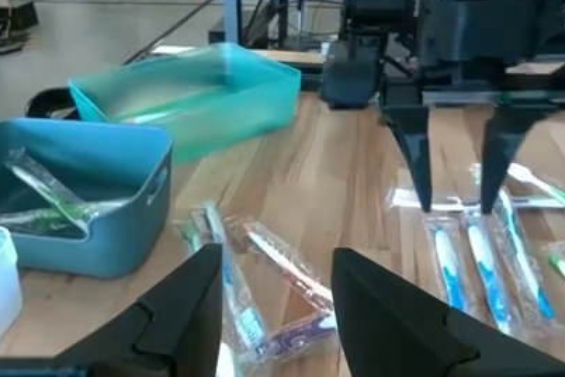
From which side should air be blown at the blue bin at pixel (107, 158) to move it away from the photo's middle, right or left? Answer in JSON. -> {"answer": "right"}
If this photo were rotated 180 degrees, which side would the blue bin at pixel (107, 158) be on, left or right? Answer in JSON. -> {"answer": "right"}
